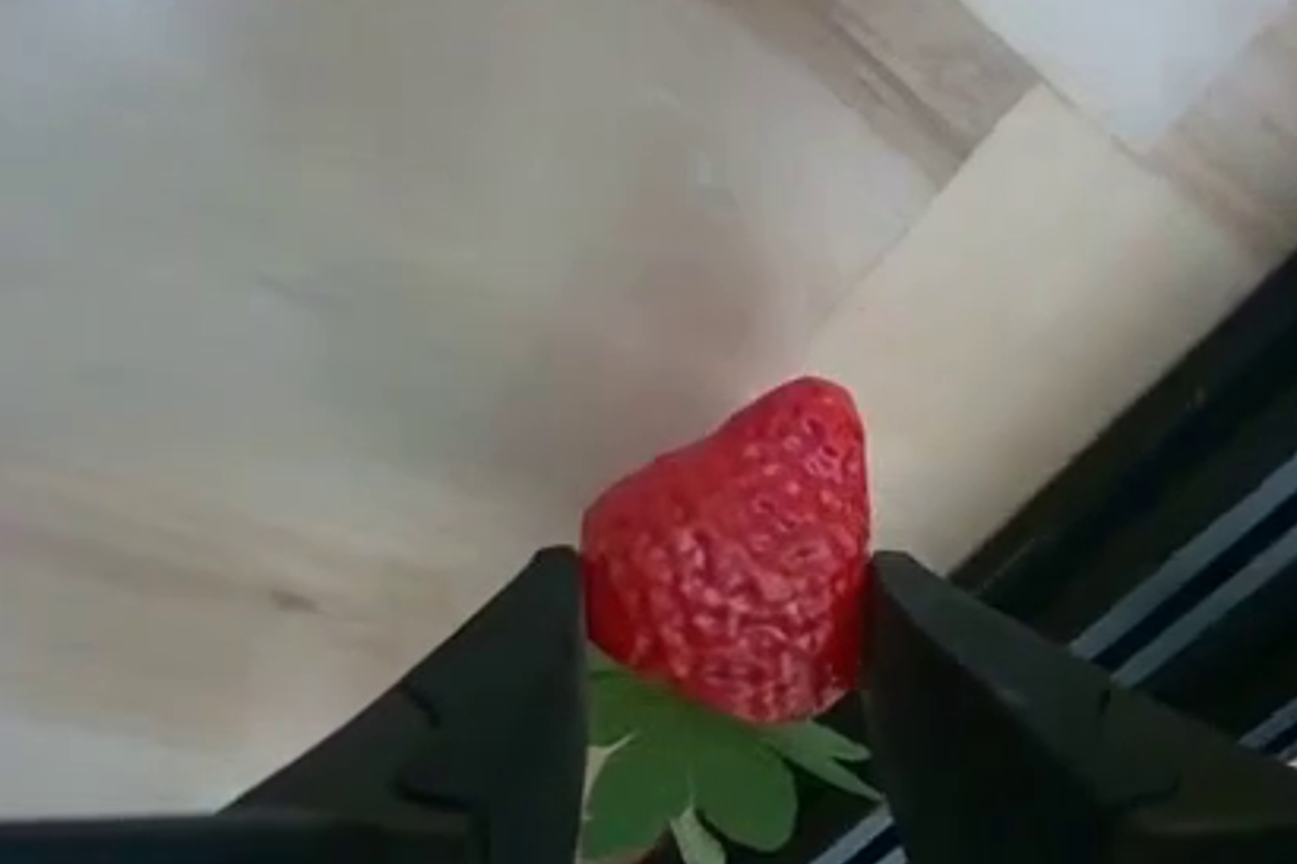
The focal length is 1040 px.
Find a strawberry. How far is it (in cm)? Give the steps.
Position in the image: (729, 533)
Opposite edges: (726, 422), (726, 713)
Size in pixels = 713 - 422 = 291 px
Real size ~ 2.8 cm
Depth = focal length * real size / size in pixels = 1040 * 2.8 / 291 = 10.0 cm
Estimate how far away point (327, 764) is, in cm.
6.3
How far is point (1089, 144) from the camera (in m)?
0.11
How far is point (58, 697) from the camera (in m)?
0.13
